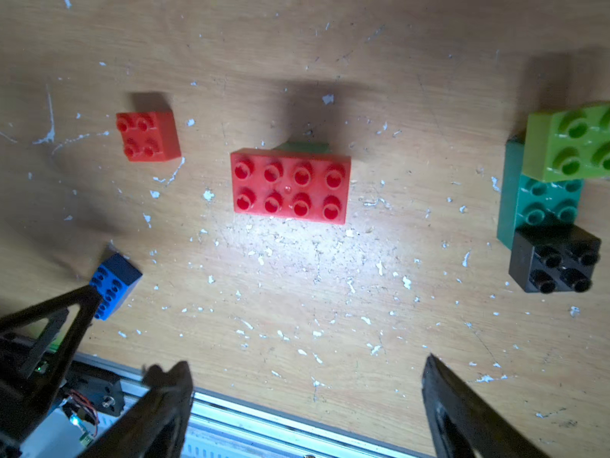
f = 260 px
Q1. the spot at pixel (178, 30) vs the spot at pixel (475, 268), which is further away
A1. The spot at pixel (475, 268).

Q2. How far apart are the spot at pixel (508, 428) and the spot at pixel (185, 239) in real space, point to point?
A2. 23.1cm.

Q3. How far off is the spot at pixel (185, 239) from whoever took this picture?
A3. 22.9cm.

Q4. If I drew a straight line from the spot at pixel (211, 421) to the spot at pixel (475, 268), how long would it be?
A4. 34.4cm.

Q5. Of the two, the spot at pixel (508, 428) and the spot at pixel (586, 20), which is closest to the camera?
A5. The spot at pixel (508, 428).

